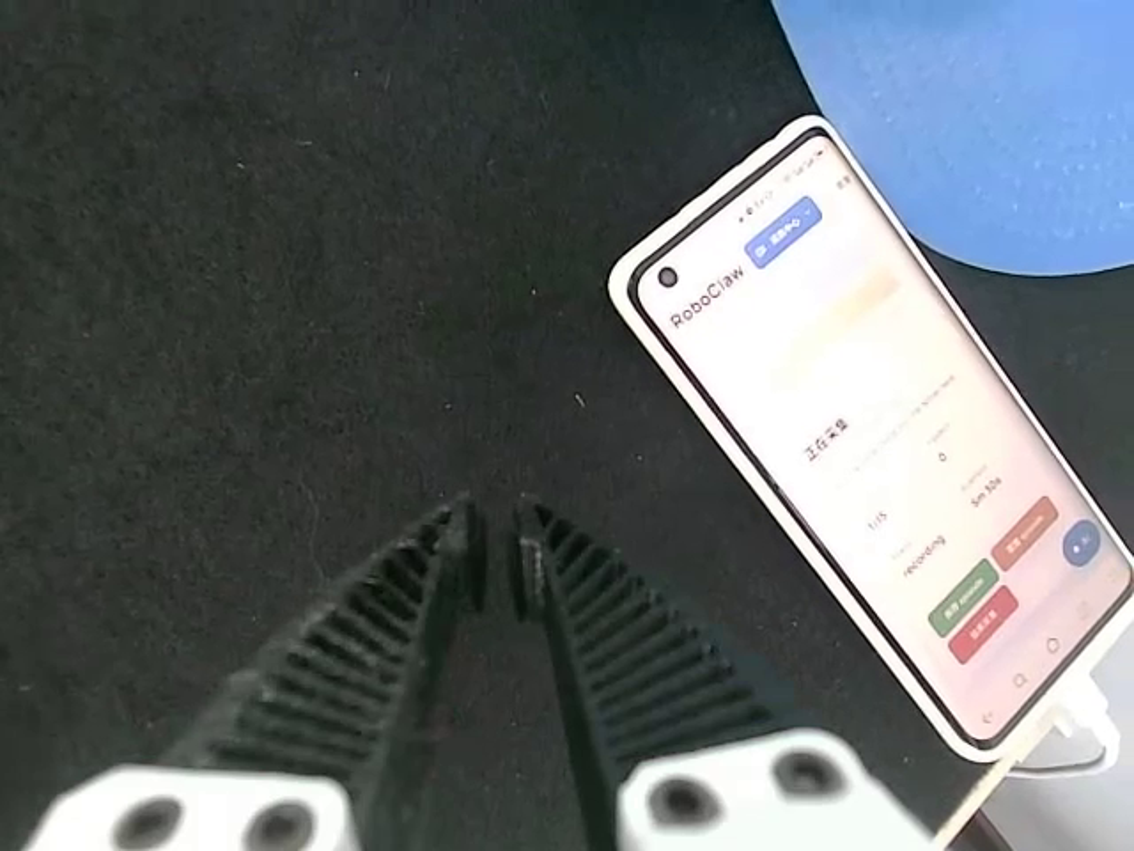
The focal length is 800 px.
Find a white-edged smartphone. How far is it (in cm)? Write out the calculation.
Location: (869, 445)
Opposite edges: (705, 194), (1074, 681)
Size in the image = sqrt((1074 - 705)^2 + (681 - 194)^2) = 611 px
Actual size ≈ 16.5 cm
Depth = focal length * actual size / size in the image = 800 * 16.5 / 611 = 21.6 cm
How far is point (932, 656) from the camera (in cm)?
20.9
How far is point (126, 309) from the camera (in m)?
0.173
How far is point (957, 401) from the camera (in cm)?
21.6
